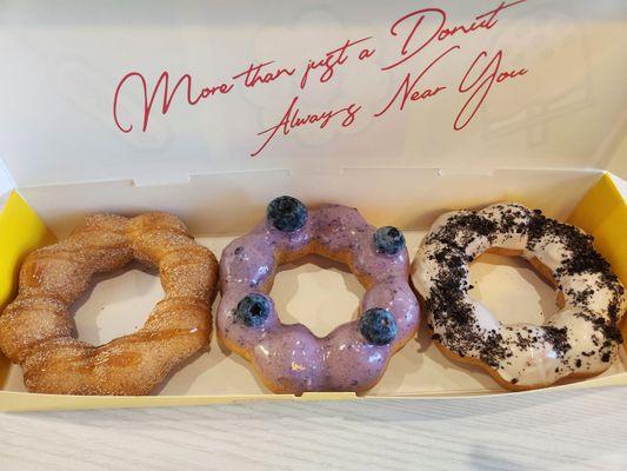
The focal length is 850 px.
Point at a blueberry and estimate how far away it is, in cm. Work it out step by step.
Position in the image: (287, 213)
Opposite edges: (268, 209), (306, 219)
Apparent size = √((306 − 268)² + (219 − 209)²) = 39 px
Physical size ≈ 1.6 cm
Distance = focal length × physical size / apparent size = 850 × 1.6 / 39 = 34.9 cm
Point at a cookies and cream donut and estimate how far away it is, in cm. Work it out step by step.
Position in the image: (520, 343)
Opposite edges: (421, 244), (619, 345)
Apparent size = √((619 − 421)² + (345 − 244)²) = 222 px
Physical size ≈ 9.2 cm
Distance = focal length × physical size / apparent size = 850 × 9.2 / 222 = 35.2 cm
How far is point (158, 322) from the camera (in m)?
0.344
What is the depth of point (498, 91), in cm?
33.4
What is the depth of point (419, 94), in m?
0.334
